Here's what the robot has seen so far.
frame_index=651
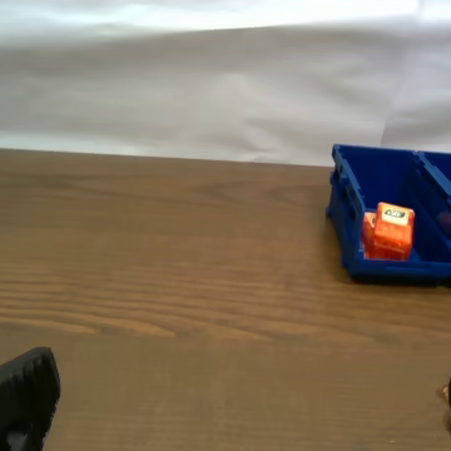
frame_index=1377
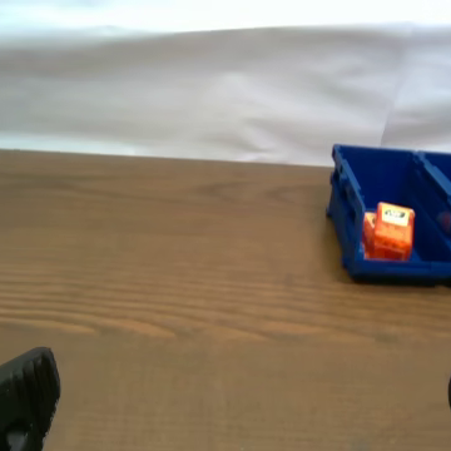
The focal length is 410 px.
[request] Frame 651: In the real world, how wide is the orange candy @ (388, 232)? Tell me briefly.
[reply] Maybe 0.047 m.
